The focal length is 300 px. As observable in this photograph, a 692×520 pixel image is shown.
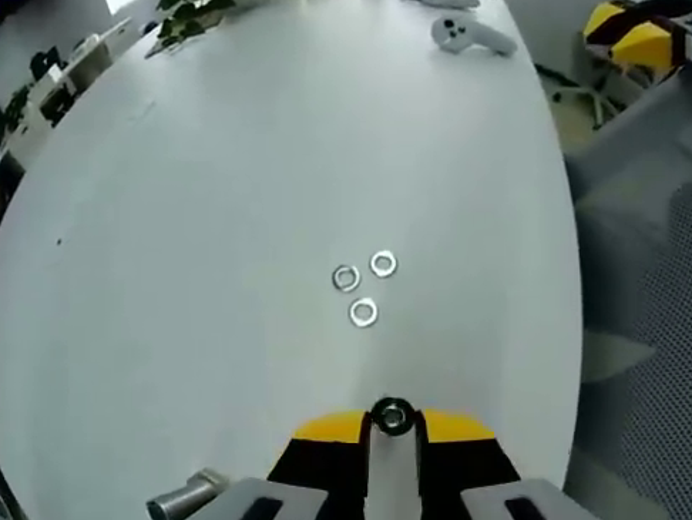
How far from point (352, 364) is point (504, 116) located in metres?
0.29

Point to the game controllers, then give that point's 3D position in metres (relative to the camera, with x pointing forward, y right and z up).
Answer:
[466, 33], at (0.312, 0.154, 0.327)

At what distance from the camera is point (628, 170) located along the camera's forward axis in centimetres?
16.6

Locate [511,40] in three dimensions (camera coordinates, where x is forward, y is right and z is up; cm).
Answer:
(31.7, 23.5, 34.5)

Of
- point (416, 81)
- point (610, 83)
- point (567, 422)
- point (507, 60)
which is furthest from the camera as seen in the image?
point (610, 83)

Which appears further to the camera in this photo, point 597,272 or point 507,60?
point 507,60

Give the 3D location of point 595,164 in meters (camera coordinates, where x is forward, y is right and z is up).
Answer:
(0.202, 0.232, 0.097)

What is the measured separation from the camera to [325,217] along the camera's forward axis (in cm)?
22.9

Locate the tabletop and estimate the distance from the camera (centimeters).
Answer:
[227, 187], 25.5 centimeters

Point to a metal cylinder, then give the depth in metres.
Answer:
(187, 497), 0.116 metres

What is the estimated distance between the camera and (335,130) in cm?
27.2

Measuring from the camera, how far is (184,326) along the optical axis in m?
0.20

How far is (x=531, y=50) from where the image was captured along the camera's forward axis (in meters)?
1.41

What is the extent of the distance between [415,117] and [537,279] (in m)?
0.19

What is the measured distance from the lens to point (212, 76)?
36.7 cm

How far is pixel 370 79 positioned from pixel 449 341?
0.30m

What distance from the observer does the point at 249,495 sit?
0.165 ft

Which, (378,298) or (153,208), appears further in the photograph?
(153,208)

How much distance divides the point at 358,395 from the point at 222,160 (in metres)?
0.24

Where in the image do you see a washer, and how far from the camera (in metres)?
(393, 416), 0.112 metres

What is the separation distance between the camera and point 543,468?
13.3 centimetres
